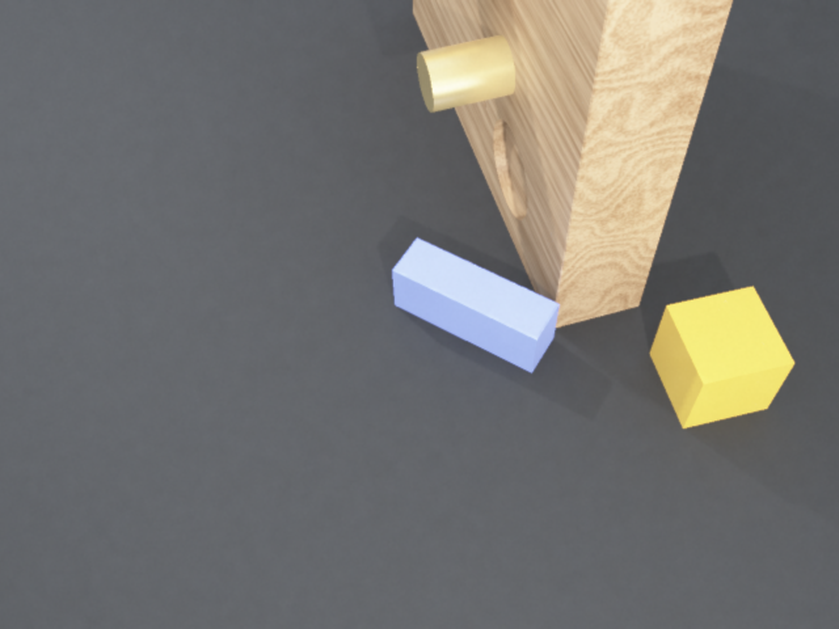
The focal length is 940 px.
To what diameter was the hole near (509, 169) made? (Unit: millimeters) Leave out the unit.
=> 45
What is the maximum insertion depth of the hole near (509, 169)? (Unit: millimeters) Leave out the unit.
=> 6
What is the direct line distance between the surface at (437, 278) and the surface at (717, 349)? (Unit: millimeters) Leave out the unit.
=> 115
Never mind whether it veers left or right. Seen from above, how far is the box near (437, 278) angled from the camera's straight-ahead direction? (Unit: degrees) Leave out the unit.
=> 57
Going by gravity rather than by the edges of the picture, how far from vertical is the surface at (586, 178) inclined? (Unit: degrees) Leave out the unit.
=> 0
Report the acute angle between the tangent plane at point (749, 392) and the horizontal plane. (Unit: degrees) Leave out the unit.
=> 90
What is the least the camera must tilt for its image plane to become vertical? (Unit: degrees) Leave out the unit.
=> 57
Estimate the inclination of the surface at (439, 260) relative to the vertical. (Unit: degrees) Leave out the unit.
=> 90
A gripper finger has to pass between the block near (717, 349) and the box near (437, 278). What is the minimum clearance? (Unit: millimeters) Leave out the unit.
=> 41
